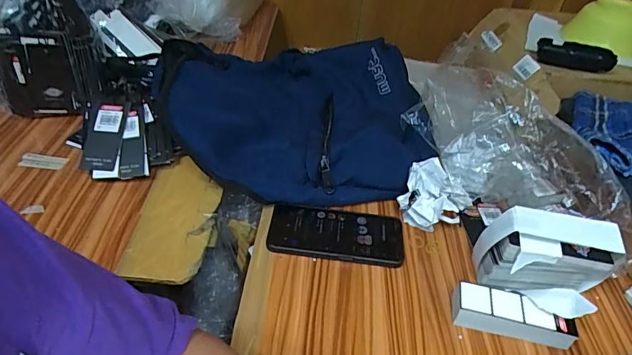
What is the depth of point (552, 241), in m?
0.46
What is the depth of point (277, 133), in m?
0.61
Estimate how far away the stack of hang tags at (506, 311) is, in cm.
46.5
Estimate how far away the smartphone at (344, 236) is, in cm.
54.4
